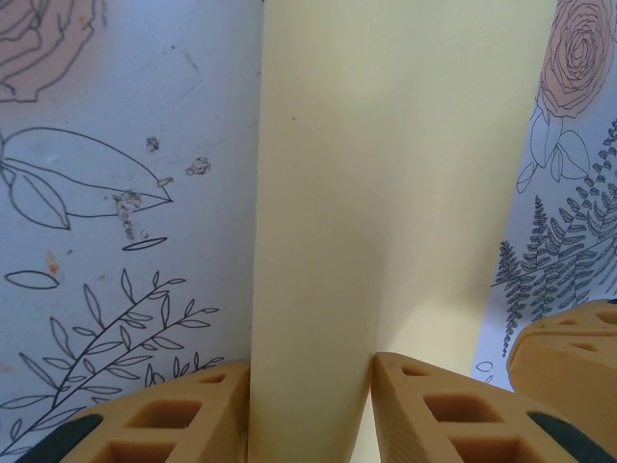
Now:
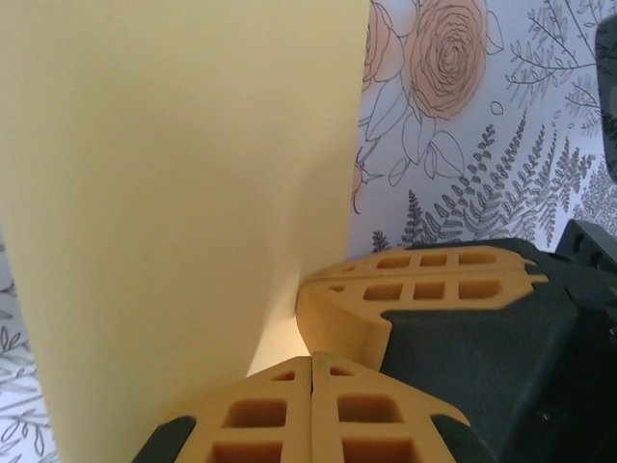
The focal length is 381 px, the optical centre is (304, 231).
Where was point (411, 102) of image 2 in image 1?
[539, 103]
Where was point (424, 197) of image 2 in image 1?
[550, 202]
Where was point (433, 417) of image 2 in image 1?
on the gripper
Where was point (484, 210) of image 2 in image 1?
[608, 211]
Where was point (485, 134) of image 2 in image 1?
[611, 129]
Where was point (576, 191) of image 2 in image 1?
out of view
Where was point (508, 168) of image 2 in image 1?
out of view
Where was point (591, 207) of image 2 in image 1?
out of view
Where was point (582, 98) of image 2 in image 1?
out of view
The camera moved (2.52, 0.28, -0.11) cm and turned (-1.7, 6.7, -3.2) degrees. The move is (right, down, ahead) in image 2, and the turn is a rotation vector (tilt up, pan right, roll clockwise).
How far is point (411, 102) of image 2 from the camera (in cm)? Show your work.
Same point in image 1: (539, 103)
Lens distortion: small
Corrected for the turn = (539, 103) rotated by (1.7, -6.7, 3.2) degrees = (490, 110)
Shift in x = 490 - 411 = 79 px
Pixels from centre = 490 - 304 = 186 px
Depth = (focal length · move right - pixels from centre · move ahead) / shift = (381 · 2.52 - 186 · (-0.11)) / 79 = (960.12 - (-20.46)) / 79 = 980.58 / 79 = 12.4 cm
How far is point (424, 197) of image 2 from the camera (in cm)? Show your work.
Same point in image 1: (550, 202)
Lens distortion: small
Corrected for the turn = (550, 202) rotated by (1.7, -6.7, 3.2) degrees = (493, 205)
Shift in x = 493 - 424 = 69 px
Pixels from centre = 493 - 304 = 189 px
Depth = (focal length · move right - pixels from centre · move ahead) / shift = (381 · 2.52 - 189 · (-0.11)) / 69 = (960.12 - (-20.79)) / 69 = 980.91 / 69 = 14.2 cm
